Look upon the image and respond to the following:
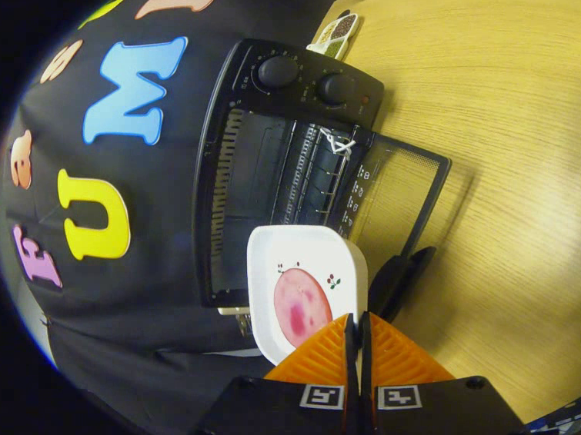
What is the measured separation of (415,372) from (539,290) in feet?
0.43

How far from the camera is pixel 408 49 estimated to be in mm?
206

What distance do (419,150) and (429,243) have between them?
95mm

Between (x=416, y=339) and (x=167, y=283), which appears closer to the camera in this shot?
(x=416, y=339)

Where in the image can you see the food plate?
(305, 287)

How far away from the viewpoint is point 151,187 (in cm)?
65.2

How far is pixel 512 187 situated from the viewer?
0.425 ft

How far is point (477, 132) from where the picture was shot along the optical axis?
5.97 inches

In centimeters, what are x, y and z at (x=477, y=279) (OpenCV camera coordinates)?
(14.3, 5.8, 15.3)

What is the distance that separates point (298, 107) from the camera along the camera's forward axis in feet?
0.72

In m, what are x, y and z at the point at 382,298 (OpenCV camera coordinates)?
(0.075, 0.080, 0.194)

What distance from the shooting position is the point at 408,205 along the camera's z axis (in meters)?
0.22

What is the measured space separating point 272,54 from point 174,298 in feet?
2.95

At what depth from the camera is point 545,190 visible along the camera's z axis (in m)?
0.10

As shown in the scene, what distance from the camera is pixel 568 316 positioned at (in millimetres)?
78

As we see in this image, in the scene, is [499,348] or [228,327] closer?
[499,348]

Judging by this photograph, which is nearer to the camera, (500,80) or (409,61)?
(500,80)

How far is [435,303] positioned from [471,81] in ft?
0.79
